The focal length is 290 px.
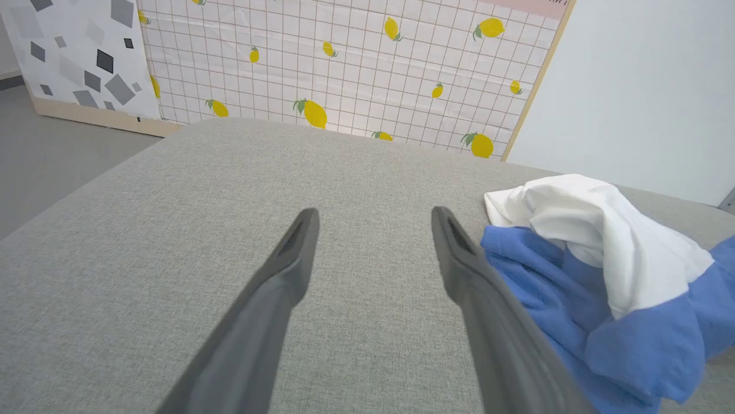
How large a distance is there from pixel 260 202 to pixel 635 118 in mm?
1432

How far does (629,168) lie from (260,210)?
153.4 centimetres

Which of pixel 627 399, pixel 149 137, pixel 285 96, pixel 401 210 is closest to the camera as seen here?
pixel 627 399

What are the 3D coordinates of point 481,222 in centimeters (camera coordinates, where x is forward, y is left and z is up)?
(31.3, -12.4, -1.7)

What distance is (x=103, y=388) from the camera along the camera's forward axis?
157 millimetres

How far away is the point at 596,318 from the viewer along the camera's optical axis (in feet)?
0.684

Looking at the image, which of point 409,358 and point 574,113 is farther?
point 574,113

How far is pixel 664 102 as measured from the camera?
3.365ft

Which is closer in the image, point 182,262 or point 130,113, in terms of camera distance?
point 182,262

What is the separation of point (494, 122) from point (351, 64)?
19.87 inches

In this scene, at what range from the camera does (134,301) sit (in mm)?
195

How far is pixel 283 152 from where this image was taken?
15.06 inches

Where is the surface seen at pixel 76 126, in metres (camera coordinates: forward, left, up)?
(1.057, 1.144, 0.315)

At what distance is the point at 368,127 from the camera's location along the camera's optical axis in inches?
38.95

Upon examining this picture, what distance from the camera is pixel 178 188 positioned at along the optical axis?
0.972 ft

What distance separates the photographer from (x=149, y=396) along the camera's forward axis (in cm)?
15.8

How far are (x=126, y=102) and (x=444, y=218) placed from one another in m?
1.338
